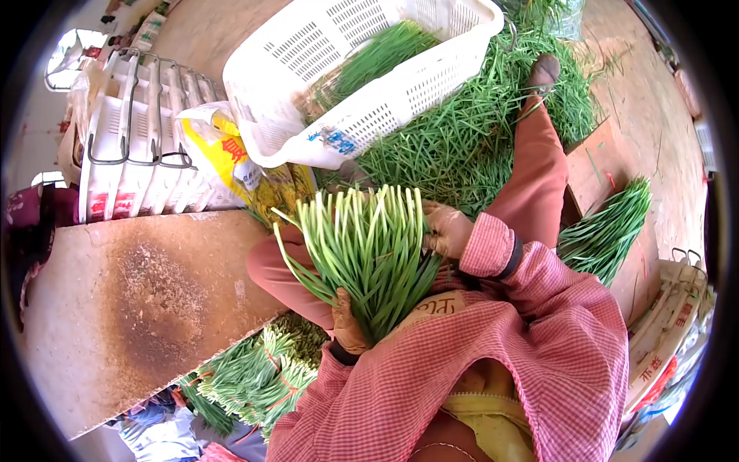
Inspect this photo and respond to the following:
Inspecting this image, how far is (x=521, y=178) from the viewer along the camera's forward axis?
14.01 inches

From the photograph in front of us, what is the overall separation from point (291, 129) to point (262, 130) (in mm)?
167

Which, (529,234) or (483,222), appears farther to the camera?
(529,234)

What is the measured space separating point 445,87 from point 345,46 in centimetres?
44.7

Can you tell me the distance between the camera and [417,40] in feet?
1.97

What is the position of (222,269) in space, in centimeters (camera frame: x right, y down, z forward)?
(-37.0, 9.5, 54.0)

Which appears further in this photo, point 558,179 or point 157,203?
point 157,203

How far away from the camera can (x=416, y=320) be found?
9.68 inches

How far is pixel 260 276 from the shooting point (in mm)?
423

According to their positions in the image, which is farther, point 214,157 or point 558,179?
point 214,157

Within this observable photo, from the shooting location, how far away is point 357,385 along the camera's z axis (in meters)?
0.20

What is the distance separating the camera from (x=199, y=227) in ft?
1.82

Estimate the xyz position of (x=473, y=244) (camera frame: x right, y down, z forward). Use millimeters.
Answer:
(138, 14, 271)

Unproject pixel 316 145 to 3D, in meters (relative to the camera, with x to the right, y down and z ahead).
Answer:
(-0.106, -0.200, 0.504)

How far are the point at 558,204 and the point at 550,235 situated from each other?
59mm

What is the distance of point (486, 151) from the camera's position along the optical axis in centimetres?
55.9

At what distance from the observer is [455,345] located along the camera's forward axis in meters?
0.22

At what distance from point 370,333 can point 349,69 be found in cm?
83.4

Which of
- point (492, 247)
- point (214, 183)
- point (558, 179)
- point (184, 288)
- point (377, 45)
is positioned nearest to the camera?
point (492, 247)

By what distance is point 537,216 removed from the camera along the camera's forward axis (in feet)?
1.08

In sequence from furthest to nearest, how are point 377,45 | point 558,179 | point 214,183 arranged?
point 377,45
point 214,183
point 558,179

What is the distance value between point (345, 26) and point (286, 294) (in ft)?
2.81

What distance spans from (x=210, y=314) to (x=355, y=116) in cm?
55.3
